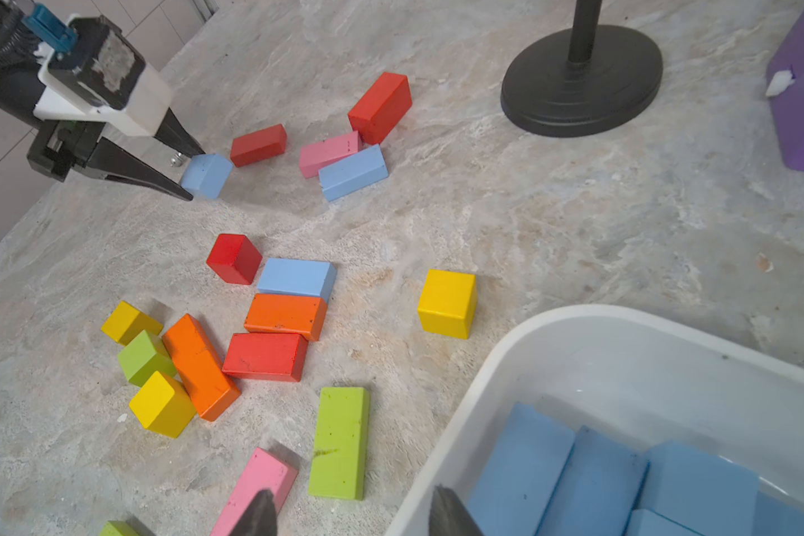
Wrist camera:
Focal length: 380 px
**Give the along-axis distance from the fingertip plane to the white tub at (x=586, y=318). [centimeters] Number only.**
8.6

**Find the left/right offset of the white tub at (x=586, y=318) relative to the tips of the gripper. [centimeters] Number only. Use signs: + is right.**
10.5

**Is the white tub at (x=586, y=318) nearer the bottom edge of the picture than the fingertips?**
no

